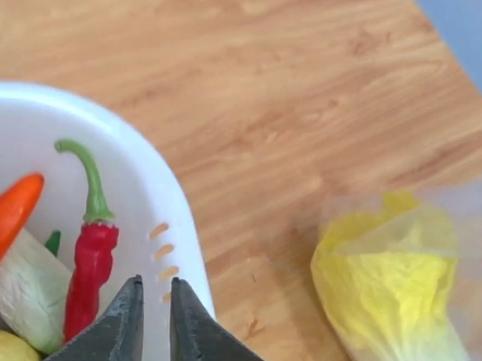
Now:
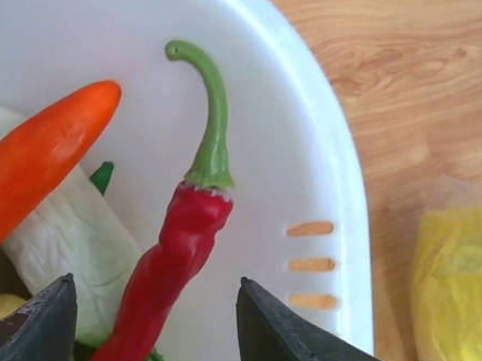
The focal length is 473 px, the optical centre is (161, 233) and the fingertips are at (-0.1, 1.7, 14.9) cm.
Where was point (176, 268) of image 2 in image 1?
[89, 278]
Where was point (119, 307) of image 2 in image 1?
[64, 316]
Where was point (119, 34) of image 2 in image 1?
[28, 144]
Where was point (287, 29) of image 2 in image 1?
[121, 122]
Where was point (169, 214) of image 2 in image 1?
[77, 244]
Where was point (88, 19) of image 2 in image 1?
[8, 139]
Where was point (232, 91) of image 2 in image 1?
[99, 161]
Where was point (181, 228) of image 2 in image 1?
[86, 251]
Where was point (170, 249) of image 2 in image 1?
[82, 266]
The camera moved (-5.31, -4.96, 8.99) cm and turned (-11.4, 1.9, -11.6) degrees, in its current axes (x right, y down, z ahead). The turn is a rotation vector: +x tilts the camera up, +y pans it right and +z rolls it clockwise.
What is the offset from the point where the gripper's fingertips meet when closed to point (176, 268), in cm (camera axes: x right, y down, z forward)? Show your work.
In image 1: (89, 278)
Lens distortion: small
Corrected for the turn = (89, 278) rotated by (11.4, -1.9, 11.6) degrees = (75, 167)
Disparity in x = 75 - 176 = -101 px
Pixels from centre = 75 - 161 = -86 px
Depth = (focal length * move right - pixels from centre * move ahead) / disparity = (473 * (-5.31) - (-86) * 8.99) / (-101) = (-2511.63 - (-773.14)) / (-101) = -1738.49 / (-101) = 17.2 cm
Right of the camera = (x - centre x) * depth / focal length = (176 - 161) * 17.2 / 473 = 0.5 cm
Down from the camera = (y - centre y) * depth / focal length = (268 - 233) * 17.2 / 473 = 1.3 cm
Offset = (right, down, depth) - fingertips = (0.5, 1.3, 17.2) - (-0.1, 1.7, 14.9) = (0.6, -0.4, 2.3) cm
Between the fingers? no
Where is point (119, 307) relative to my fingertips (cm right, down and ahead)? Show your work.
In image 1: (64, 316)
Lens distortion: small
Corrected for the turn = (64, 316) rotated by (11.4, -1.9, 11.6) degrees = (44, 199)
Disparity in y = 199 - 307 = -108 px
Pixels from centre = 199 - 233 = -34 px
Depth = (focal length * move down - pixels from centre * move ahead) / disparity = (473 * (-4.96) - (-34) * 8.99) / (-108) = (-2346.08 - (-305.66)) / (-108) = -2040.42 / (-108) = 18.9 cm
Right of the camera = (x - centre x) * depth / focal length = (119 - 161) * 18.9 / 473 = -1.7 cm
Down from the camera = (y - centre y) * depth / focal length = (307 - 233) * 18.9 / 473 = 3.0 cm
Offset = (right, down, depth) - fingertips = (-1.7, 3.0, 18.9) - (-0.1, 1.7, 14.9) = (-1.6, 1.3, 4.0) cm
Between the fingers? no
